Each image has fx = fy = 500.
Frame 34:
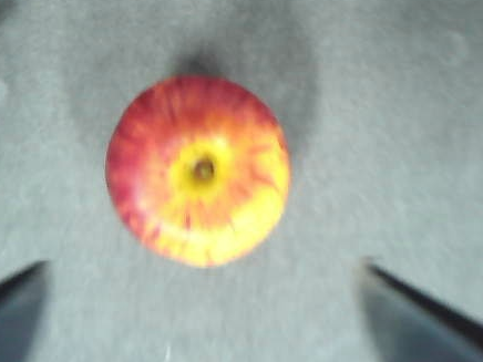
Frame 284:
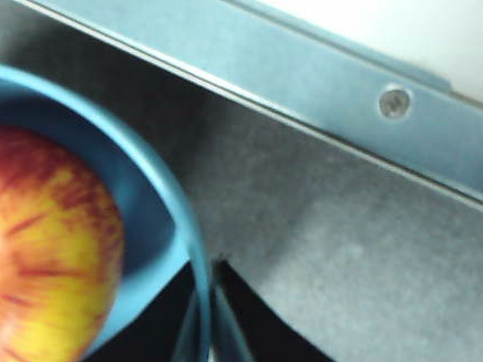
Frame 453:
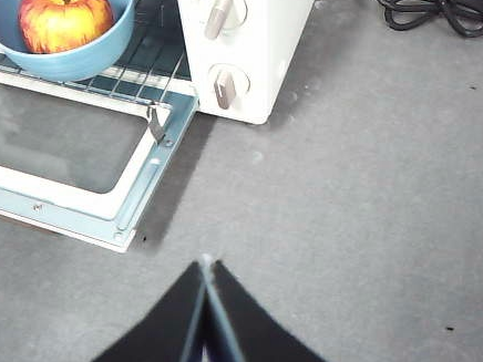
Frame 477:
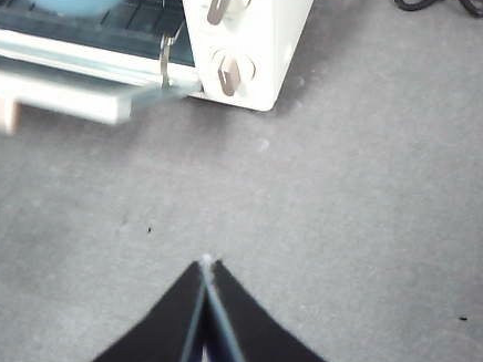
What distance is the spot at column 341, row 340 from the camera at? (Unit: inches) It's about 14.5 inches away.
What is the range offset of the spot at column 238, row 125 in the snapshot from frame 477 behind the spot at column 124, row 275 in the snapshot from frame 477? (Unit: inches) By about 2.7 inches.
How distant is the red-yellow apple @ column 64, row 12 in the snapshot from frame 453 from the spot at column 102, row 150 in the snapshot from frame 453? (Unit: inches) approx 5.8 inches
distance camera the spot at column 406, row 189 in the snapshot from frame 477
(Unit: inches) Its depth is about 16.8 inches.
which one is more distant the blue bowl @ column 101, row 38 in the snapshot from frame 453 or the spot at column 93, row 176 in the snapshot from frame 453 The spot at column 93, row 176 in the snapshot from frame 453, it's more distant.
